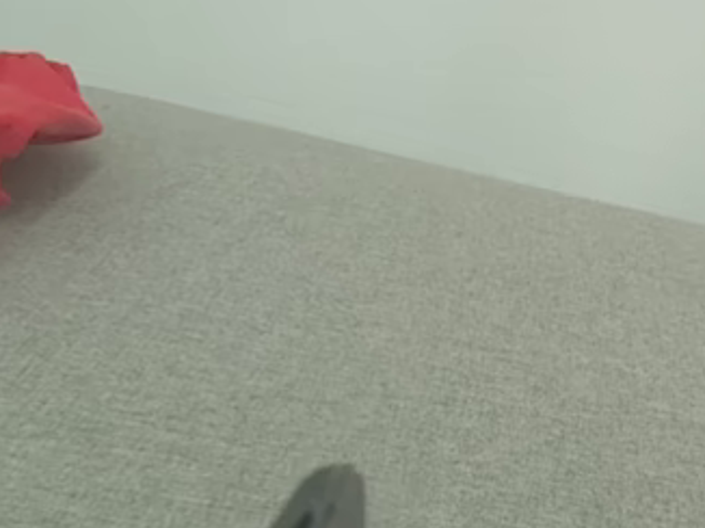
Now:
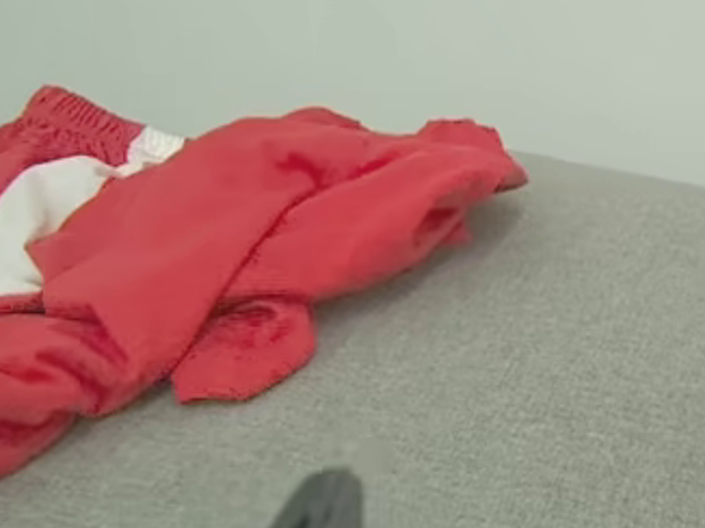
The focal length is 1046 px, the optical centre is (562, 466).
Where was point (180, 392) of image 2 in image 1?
out of view
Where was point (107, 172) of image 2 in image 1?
out of view
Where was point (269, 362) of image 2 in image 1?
out of view
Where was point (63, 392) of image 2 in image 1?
out of view
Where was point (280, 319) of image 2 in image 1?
out of view
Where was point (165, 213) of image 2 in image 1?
out of view
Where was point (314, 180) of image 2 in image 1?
out of view
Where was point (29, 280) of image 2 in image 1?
out of view
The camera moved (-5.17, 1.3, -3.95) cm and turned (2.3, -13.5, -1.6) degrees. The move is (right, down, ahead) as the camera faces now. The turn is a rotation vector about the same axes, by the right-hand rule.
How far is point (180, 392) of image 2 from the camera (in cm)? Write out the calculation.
In image 1: out of view, so can't triangulate
Depth by eye ≈ 29.5 cm
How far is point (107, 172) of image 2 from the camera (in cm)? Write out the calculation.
In image 1: out of view, so can't triangulate
Depth by eye ≈ 38.9 cm
